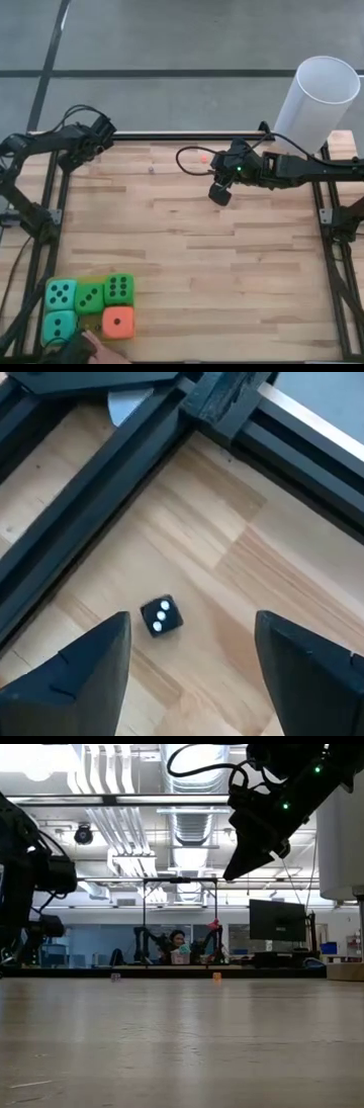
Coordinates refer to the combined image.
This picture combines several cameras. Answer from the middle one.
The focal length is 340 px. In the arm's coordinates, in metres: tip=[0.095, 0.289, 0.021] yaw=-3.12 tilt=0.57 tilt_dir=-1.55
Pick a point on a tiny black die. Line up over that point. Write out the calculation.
Tiny black die: pixel (161, 615)
Where the gripper would land: (188, 627)
Gap right in the image ~ -0.012 m
Gap up in the image ~ 0.003 m
Image right, in the arm's axes = (cos(yaw), sin(yaw)) = (cos(-3.12), sin(-3.12)) = (-1.000, -0.022)
Image up, in the arm's axes = (-sin(yaw), cos(yaw)) = (0.022, -1.000)
Move = gap right * image right + gap up * image up = -0.012 * (-1.000, -0.022) + 0.003 * (0.022, -1.000) = (0.012, -0.003) m
Goal = tip + move = (0.095, 0.289) + (0.012, -0.003) = (0.107, 0.286) m
Distance to move = sqrt(0.012**2 + (-0.003)**2) = 0.012 m
Lined up already (within 0.02 m)? 0.012 < 0.02, so yes
